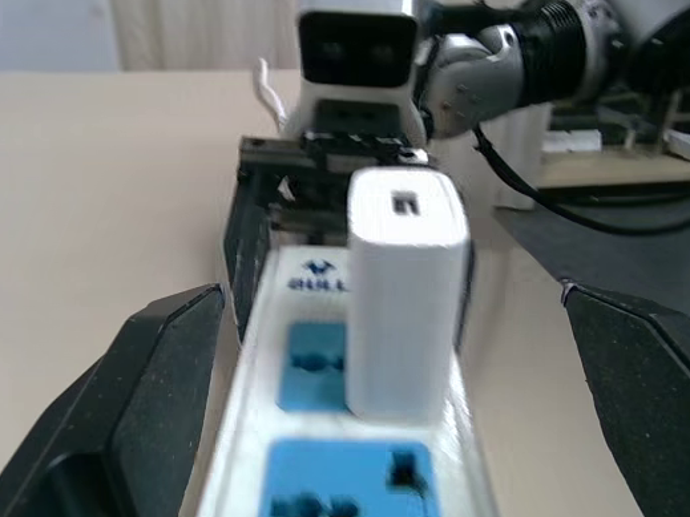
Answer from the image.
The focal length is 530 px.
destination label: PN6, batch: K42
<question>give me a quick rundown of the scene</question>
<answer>A white power strip with blue socket panels lies on a pale tabletop, with a white block-shaped charger standing on it. Dark gripper fingers come in from both sides, and another robot arm with black and silver parts is behind the strip.</answer>
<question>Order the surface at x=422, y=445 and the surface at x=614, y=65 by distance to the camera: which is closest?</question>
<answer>the surface at x=422, y=445</answer>
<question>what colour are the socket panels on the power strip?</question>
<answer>Light blue</answer>
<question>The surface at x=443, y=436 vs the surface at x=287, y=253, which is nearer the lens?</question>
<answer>the surface at x=443, y=436</answer>
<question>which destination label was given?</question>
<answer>The destination label is PN6.</answer>
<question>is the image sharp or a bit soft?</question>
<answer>It's a bit soft, with visible blur across the scene.</answer>
